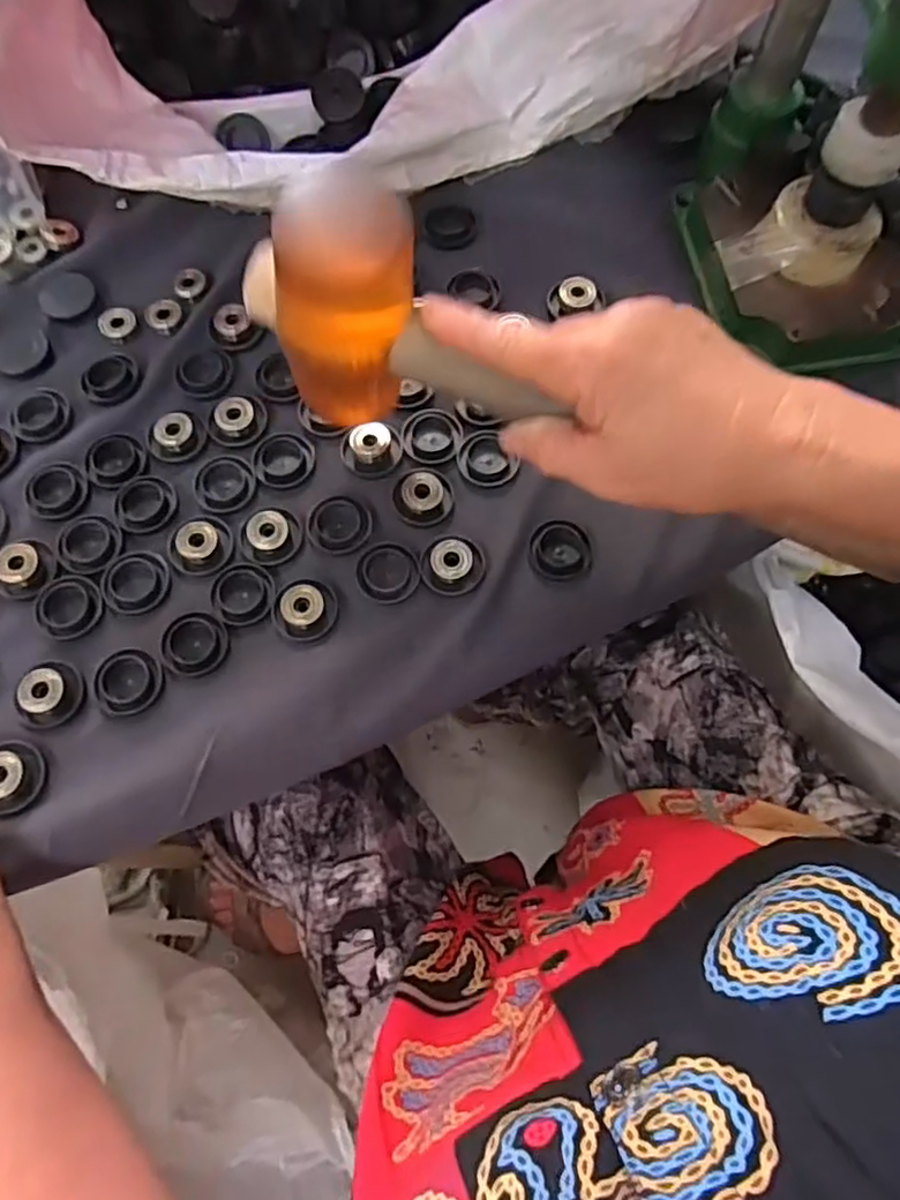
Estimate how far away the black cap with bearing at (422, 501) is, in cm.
39.5
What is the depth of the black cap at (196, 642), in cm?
36.9
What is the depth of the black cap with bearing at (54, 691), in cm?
35.6
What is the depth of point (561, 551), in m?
0.383
